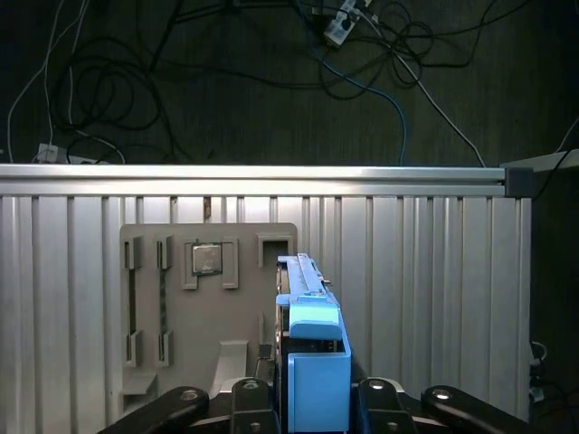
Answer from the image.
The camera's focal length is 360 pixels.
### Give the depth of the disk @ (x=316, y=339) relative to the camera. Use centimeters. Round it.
12

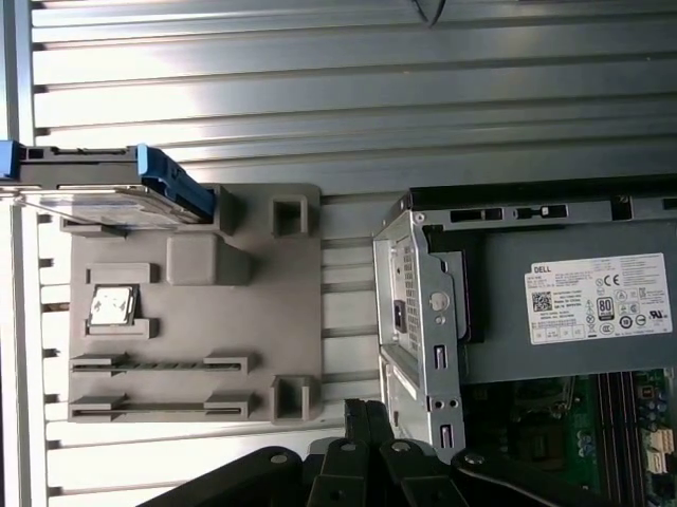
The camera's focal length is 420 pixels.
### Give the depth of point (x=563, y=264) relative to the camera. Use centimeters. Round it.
22

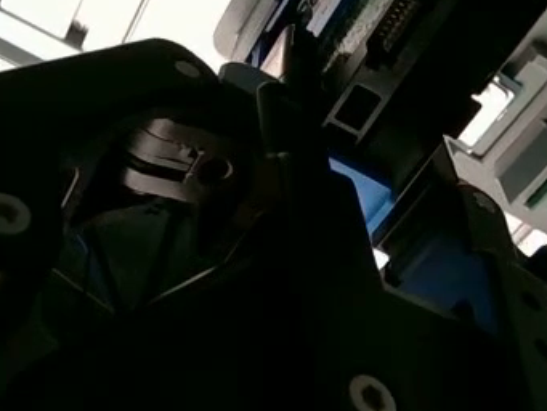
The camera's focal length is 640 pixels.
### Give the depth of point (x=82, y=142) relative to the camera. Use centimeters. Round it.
9

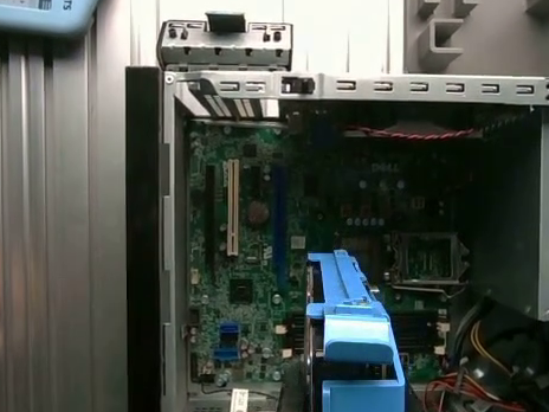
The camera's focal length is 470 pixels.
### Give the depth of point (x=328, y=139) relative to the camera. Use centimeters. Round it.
43

